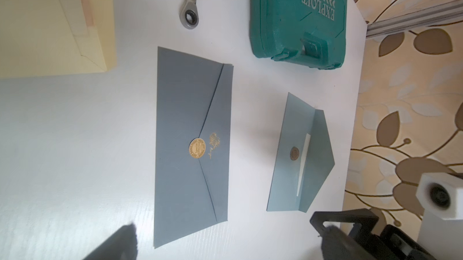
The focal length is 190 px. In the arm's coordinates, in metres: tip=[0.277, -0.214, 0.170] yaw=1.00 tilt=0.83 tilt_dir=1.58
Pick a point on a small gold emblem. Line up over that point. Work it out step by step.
Small gold emblem: at (215, 142)
Going straight down, the gripper lands at: (133, 171)
Offset right in the picture ≈ 0.107 m
Offset up in the picture ≈ 0.021 m
Picture right, in the arm's axes = (cos(yaw), sin(yaw)) = (cos(1.00), sin(1.00)) = (0.540, 0.841)
Picture up, in the arm's axes = (-sin(yaw), cos(yaw)) = (-0.841, 0.540)
Move = offset right × picture right + offset up × picture up = 0.107 × (0.540, 0.841) + 0.021 × (-0.841, 0.540) = (0.040, 0.101) m
New position = tip + move = (0.277, -0.214) + (0.040, 0.101) = (0.317, -0.113) m
Distance to move = √(0.040² + 0.101²) = 0.109 m
Lined up before moving (within 0.02 m)? 0.109 ≥ 0.02, so no
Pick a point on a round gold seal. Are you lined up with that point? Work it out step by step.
Round gold seal: at (197, 148)
Going straight down, the gripper lands at: (133, 171)
Offset right in the picture ≈ 0.078 m
Offset up in the picture ≈ 0.016 m
Picture right, in the arm's axes = (cos(yaw), sin(yaw)) = (cos(1.00), sin(1.00)) = (0.540, 0.841)
Picture up, in the arm's axes = (-sin(yaw), cos(yaw)) = (-0.841, 0.540)
Move = offset right × picture right + offset up × picture up = 0.078 × (0.540, 0.841) + 0.016 × (-0.841, 0.540) = (0.029, 0.074) m
New position = tip + move = (0.277, -0.214) + (0.029, 0.074) = (0.306, -0.140) m
Distance to move = √(0.029² + 0.074²) = 0.079 m
Lined up (within 0.02 m)? 0.079 ≥ 0.02, so no
